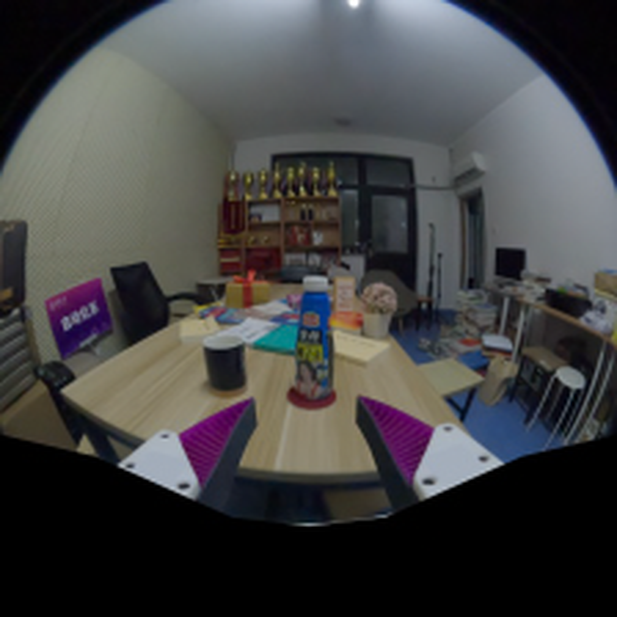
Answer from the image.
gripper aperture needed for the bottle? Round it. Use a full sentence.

To grasp the bottle, the gripper must open about 5 centimeters.

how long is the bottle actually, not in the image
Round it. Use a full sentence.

The overall length of the bottle works out to 22 centimeters.

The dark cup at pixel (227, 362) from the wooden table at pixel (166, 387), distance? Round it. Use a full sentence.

The dark cup and the wooden table are 17 centimeters apart.

